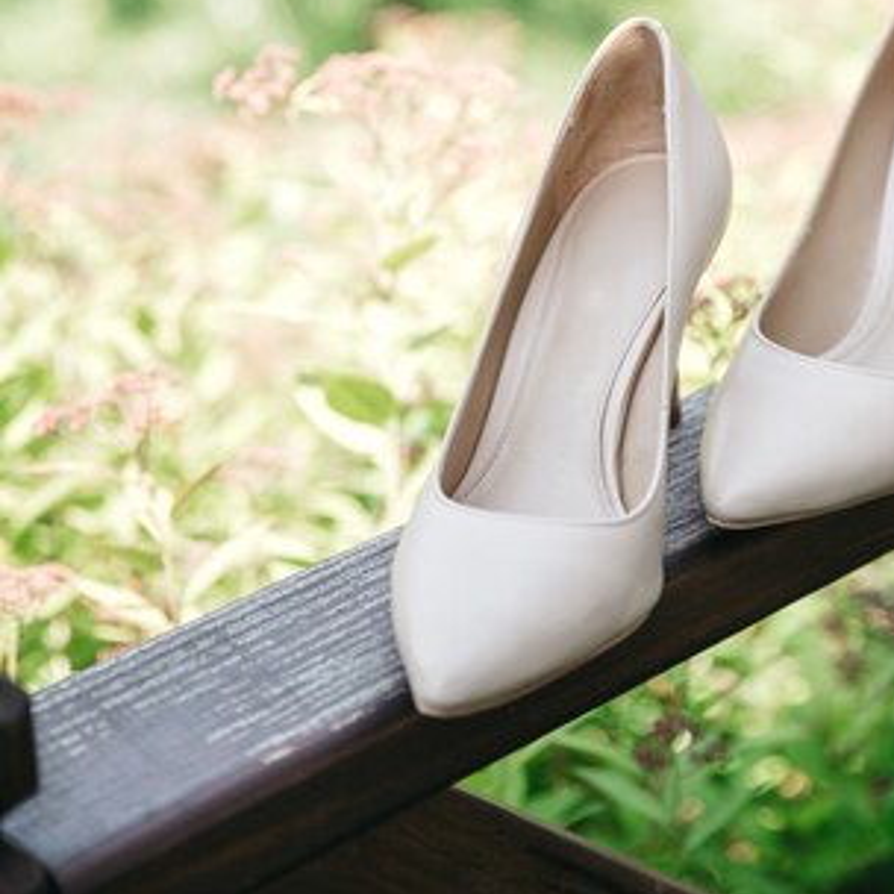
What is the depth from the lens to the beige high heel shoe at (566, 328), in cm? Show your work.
Edge pixels: (676, 56), (422, 713)
Actual span across the line of sight ~ 21.7 cm
Span in pixels = sqrt((676 - 422)**2 + (713 - 56)**2) = 704 px
Focal length ~ 4430 px
Distance from the camera = focal length * actual span / span in pixels = 4430 * 21.7 / 704 = 136.5 cm
